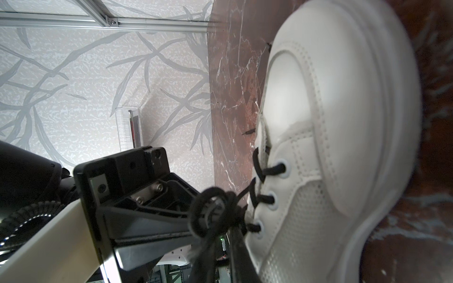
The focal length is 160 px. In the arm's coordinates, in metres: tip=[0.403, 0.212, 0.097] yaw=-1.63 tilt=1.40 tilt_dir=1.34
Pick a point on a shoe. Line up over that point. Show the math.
Shoe: at (338, 127)
Going straight down, the gripper lands at: (251, 228)
Offset right in the image ≈ 0.021 m
Offset up in the image ≈ 0.062 m
Image right, in the arm's axes = (cos(yaw), sin(yaw)) = (cos(-1.63), sin(-1.63)) = (-0.059, -0.998)
Image up, in the arm's axes = (-sin(yaw), cos(yaw)) = (0.998, -0.059)
Move = offset right · image right + offset up · image up = 0.021 · (-0.059, -0.998) + 0.062 · (0.998, -0.059) = (0.061, -0.025) m
Target = tip + move = (0.403, 0.212) + (0.061, -0.025) = (0.464, 0.187) m
Distance to move = √(0.061² + (-0.025)²) = 0.066 m
Lined up before the move (within 0.02 m)? 0.066 ≥ 0.02, so no
